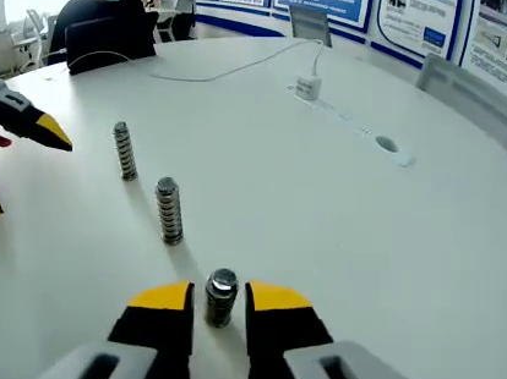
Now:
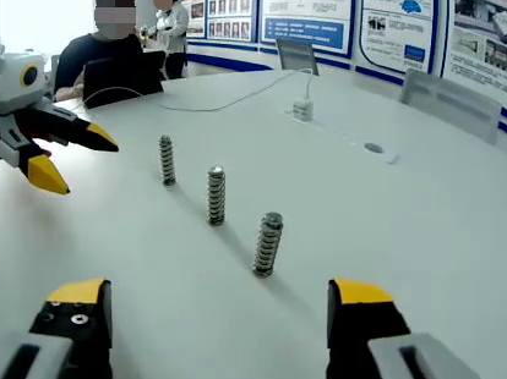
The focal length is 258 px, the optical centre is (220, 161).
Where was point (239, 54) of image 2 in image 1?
[250, 18]
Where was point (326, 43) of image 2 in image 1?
[342, 14]
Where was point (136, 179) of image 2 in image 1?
[96, 169]
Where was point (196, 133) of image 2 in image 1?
[178, 110]
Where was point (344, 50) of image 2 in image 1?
[360, 24]
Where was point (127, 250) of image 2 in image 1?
[68, 266]
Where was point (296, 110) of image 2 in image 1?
[300, 87]
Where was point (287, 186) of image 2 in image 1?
[273, 191]
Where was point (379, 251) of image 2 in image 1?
[372, 296]
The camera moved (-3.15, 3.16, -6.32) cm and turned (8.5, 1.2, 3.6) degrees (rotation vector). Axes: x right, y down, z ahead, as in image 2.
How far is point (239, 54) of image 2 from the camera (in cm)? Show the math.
Same point in image 1: (250, 18)
Lens distortion: too large to triangulate
Depth ≈ 313.0 cm
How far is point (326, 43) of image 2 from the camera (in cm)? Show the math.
Same point in image 1: (342, 14)
Lens distortion: too large to triangulate
Depth ≈ 209.0 cm
